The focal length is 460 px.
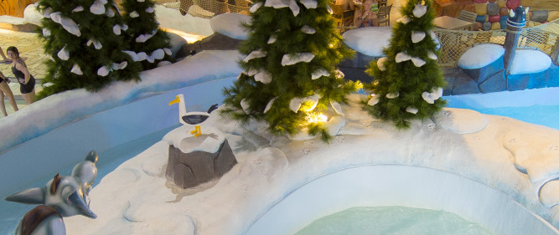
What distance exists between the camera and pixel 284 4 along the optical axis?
5346 millimetres

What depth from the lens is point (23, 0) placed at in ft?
41.9

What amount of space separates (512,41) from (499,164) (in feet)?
11.2

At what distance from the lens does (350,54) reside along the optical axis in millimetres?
6096

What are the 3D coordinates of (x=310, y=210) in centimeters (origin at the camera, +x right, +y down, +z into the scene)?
(44, 125, 600)

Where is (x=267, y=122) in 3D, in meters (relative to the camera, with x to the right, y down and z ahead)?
(-0.13, 0.09, 6.30)

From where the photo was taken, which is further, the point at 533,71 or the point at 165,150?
the point at 533,71

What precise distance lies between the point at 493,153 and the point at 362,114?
1938 millimetres

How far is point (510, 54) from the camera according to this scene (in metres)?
8.16

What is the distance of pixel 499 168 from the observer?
18.2 feet

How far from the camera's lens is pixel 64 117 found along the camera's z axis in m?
7.31

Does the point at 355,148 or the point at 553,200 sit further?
the point at 355,148

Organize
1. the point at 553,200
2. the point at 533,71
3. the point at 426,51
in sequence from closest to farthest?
the point at 553,200
the point at 426,51
the point at 533,71

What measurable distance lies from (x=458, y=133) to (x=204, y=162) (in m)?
3.44

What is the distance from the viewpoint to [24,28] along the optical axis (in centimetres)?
1254

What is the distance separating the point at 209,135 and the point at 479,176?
3.46 meters

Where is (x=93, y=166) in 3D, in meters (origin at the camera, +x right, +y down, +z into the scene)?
(-1.53, 0.43, 3.93)

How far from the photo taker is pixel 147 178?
5709mm

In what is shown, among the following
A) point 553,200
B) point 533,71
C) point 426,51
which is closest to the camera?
point 553,200

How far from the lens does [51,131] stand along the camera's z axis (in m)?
7.13

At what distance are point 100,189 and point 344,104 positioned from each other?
12.1ft

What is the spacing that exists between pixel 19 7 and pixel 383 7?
366 inches
